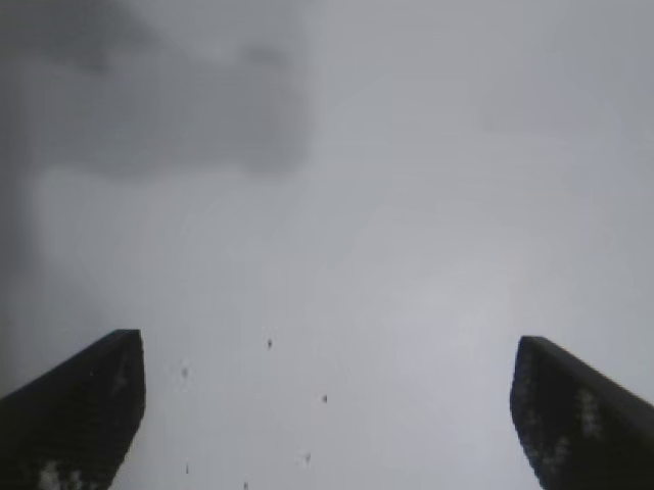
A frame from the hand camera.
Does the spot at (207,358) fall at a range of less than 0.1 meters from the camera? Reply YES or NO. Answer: NO
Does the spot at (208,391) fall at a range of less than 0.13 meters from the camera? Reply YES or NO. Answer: NO
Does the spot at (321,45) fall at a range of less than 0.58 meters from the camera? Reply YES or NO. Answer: YES
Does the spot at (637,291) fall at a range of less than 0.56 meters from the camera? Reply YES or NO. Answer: YES
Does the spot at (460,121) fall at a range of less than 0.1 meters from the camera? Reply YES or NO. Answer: NO
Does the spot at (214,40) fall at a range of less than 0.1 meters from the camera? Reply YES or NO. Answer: NO
